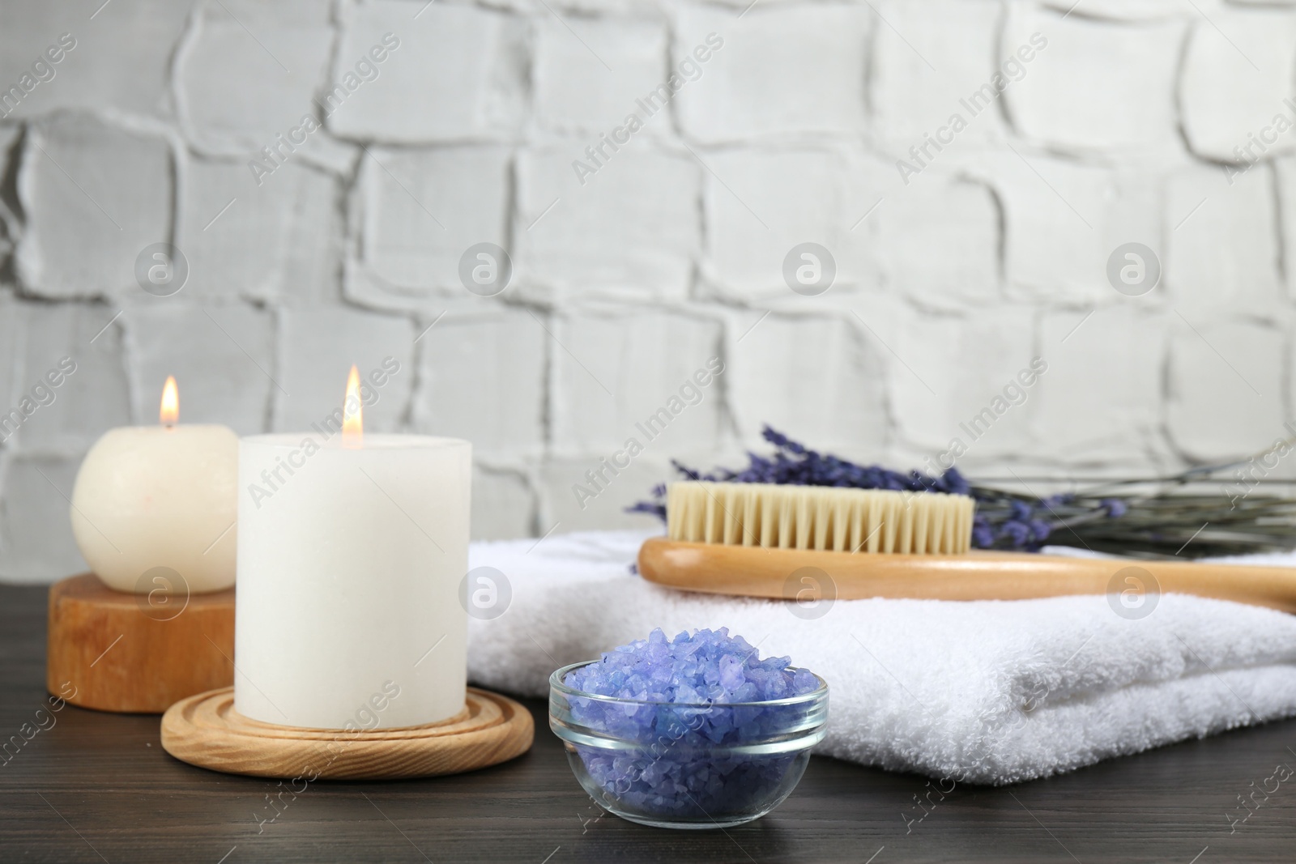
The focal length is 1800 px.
How long is the wooden candle coaster at pixel (x=343, y=749) physically?
Answer:
approximately 0.109 meters
Is it the brush bristle at pixel (x=820, y=517) or the blue sea salt at pixel (x=688, y=723) that's closer to the camera?
Answer:
the blue sea salt
For my lab report, what is the width of the blue sea salt at pixel (x=688, y=723)?
Answer:
approximately 0.061 meters
Tell me the distance from the viewpoint to the candle flame at pixel (x=353, y=412).
Answer:
approximately 0.556 meters
